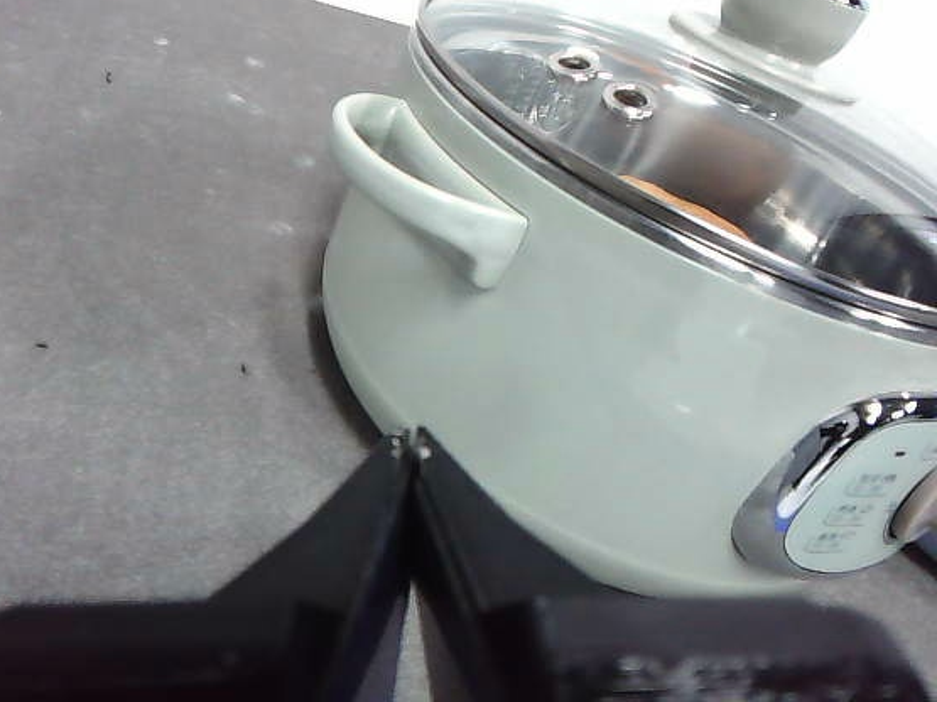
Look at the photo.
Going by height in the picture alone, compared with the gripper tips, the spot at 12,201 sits higher.
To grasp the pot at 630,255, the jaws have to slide right.
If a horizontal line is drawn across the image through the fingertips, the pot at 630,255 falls above it.
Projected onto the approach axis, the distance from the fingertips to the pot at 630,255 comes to 3.0in.
